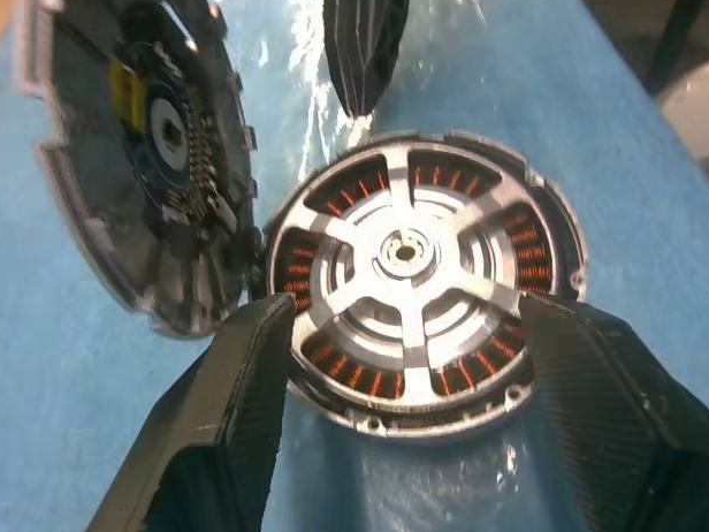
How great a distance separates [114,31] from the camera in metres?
0.085

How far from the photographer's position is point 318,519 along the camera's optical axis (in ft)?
0.427

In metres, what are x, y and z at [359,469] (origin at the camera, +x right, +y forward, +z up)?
(0.002, 0.135, -0.061)

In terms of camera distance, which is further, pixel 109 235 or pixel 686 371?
pixel 686 371

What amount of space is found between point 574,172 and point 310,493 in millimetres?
144

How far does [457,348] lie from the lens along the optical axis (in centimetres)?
11.5

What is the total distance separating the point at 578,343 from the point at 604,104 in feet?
0.474

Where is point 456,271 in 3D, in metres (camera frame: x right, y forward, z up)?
(0.027, 0.122, -0.001)

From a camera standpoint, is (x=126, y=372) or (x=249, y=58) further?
(x=249, y=58)

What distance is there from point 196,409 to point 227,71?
0.328 ft

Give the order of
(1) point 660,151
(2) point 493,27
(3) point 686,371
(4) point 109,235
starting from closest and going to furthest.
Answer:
(4) point 109,235 → (3) point 686,371 → (1) point 660,151 → (2) point 493,27

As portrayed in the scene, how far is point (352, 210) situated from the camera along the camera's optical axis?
0.458 feet

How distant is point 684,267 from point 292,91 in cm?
18.1

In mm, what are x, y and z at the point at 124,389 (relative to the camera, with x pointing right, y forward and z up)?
(-83, 163, -45)

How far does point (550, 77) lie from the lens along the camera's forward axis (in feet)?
0.639

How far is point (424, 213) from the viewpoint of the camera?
0.133 meters

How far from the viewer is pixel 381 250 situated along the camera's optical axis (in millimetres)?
130

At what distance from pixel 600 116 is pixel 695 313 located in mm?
86

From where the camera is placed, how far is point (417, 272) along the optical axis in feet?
0.405

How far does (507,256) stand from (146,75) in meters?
0.098

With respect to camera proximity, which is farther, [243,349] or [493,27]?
[493,27]

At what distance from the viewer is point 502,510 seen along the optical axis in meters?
0.122

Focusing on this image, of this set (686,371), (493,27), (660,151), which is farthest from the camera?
(493,27)
